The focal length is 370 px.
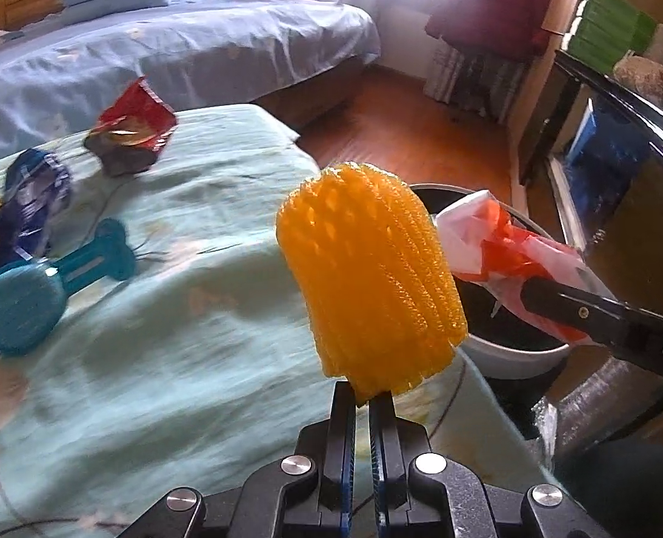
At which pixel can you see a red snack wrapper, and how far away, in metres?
[133, 128], 0.250 metres

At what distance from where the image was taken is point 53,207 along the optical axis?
7.21 inches

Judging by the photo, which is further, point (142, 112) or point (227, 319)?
point (142, 112)

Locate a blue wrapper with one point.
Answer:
(32, 198)

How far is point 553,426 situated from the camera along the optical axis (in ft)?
1.452

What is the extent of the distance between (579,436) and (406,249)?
518 millimetres

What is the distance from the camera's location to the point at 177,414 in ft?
0.457

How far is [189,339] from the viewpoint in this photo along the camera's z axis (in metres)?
0.167

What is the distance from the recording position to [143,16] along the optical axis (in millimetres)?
972

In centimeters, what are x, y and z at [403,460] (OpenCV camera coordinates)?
(1.6, 4.4, 7.7)

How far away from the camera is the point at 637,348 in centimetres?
9.1

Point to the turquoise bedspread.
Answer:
[162, 355]

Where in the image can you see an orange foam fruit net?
(371, 279)

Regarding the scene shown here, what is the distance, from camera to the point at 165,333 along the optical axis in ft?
0.547

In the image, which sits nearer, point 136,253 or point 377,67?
point 136,253

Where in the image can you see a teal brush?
(35, 295)

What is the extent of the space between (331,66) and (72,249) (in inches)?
49.44

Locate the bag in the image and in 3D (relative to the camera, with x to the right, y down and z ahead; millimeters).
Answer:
(502, 252), at (81, -9, 166)

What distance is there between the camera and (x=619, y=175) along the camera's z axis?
21.94 inches

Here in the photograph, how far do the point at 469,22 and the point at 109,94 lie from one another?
1892 millimetres

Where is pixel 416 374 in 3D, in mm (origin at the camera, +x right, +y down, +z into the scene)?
(24, 30, 102)

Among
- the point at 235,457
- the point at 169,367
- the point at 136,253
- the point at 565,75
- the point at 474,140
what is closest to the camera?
the point at 235,457

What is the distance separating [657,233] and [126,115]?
59.6 centimetres
